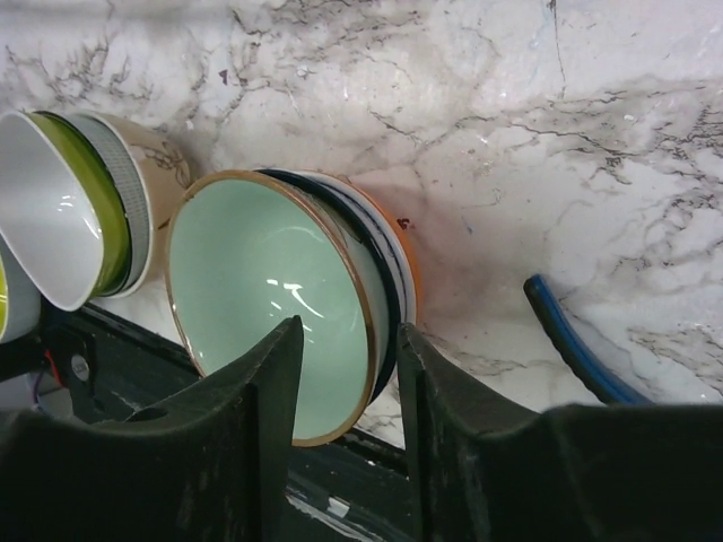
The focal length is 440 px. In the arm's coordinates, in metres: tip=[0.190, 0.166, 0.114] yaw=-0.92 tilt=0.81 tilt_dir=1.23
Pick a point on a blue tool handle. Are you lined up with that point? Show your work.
Blue tool handle: at (569, 339)
Going straight down, the gripper lands at: (394, 305)
Gap right in the picture ~ 0.062 m
Gap up in the picture ~ -0.023 m
Picture right, in the arm's axes = (cos(yaw), sin(yaw)) = (cos(-0.92), sin(-0.92)) = (0.606, -0.796)
Picture up, in the arm's axes = (-sin(yaw), cos(yaw)) = (0.796, 0.606)
Move = gap right * picture right + gap up * picture up = 0.062 * (0.606, -0.796) + (-0.023) * (0.796, 0.606) = (0.019, -0.063) m
Target = tip + move = (0.190, 0.166) + (0.019, -0.063) = (0.209, 0.103) m
Length of the move = sqrt(0.019**2 + (-0.063)**2) = 0.066 m
Lined up (within 0.02 m)? 0.066 >= 0.02, so no
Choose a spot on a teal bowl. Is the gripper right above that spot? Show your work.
Teal bowl: at (259, 288)
Going straight down, the gripper lands at: (394, 305)
Gap right in the picture ~ -0.081 m
Gap up in the picture ~ -0.005 m (measured in the arm's xy plane; from this camera angle, the point appears above the landing spot)
Picture right, in the arm's axes = (cos(yaw), sin(yaw)) = (cos(-0.92), sin(-0.92)) = (0.606, -0.796)
Picture up, in the arm's axes = (-sin(yaw), cos(yaw)) = (0.796, 0.606)
Move = gap right * picture right + gap up * picture up = -0.081 * (0.606, -0.796) + (-0.005) * (0.796, 0.606) = (-0.053, 0.061) m
Target = tip + move = (0.190, 0.166) + (-0.053, 0.061) = (0.137, 0.227) m
Length of the move = sqrt((-0.053)**2 + 0.061**2) = 0.081 m
Lined up (within 0.02 m)? 0.081 >= 0.02, so no
